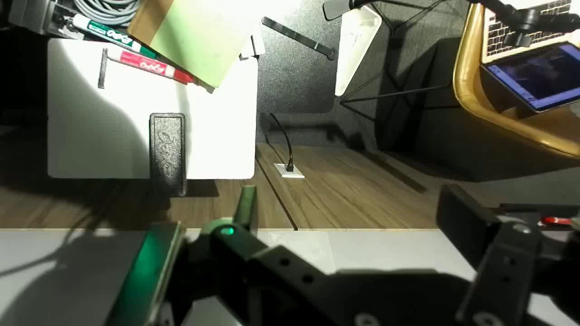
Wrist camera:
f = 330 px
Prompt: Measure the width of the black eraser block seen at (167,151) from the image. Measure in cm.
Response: 5.2

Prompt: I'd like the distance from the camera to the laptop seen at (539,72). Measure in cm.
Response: 78.1

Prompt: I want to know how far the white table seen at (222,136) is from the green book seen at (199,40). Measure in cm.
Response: 14.4

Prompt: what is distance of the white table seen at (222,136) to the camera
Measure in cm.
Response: 52.4

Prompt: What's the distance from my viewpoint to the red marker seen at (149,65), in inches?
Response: 19.0

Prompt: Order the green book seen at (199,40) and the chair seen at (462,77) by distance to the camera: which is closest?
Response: green book

